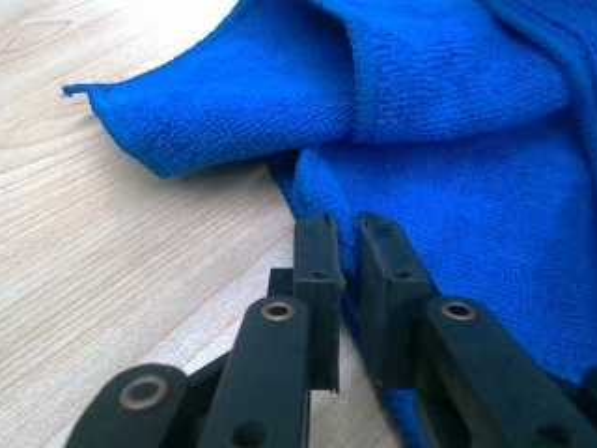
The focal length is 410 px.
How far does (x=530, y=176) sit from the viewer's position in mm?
123

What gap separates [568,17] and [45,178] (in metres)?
0.189

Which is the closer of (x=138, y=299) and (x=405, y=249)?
(x=405, y=249)

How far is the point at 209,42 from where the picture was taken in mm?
147

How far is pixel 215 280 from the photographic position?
0.409 feet

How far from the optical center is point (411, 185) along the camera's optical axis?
0.121m

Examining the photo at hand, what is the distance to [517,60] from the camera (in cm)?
11.6

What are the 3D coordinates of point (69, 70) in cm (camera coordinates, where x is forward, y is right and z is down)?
(17.1, -9.7, -6.5)

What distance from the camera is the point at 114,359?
0.373 ft

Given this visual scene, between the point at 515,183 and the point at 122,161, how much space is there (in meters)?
0.133

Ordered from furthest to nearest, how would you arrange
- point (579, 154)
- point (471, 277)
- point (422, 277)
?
point (579, 154) → point (471, 277) → point (422, 277)

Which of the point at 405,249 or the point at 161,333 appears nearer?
the point at 405,249

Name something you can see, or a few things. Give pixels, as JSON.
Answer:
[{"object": "cloth", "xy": [485, 140]}]

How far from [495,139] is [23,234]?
0.518 ft

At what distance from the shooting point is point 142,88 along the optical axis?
120mm

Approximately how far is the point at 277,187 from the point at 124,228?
53 mm

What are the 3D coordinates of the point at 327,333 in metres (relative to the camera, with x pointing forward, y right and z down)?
(0.078, 0.006, 0.021)

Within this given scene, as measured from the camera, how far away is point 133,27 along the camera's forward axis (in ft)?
0.604
